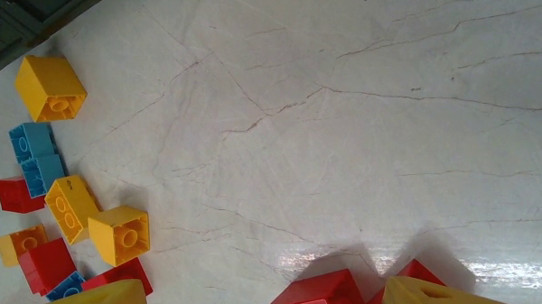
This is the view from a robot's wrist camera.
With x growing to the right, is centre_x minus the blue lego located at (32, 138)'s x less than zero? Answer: No
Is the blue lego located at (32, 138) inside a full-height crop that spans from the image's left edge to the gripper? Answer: Yes
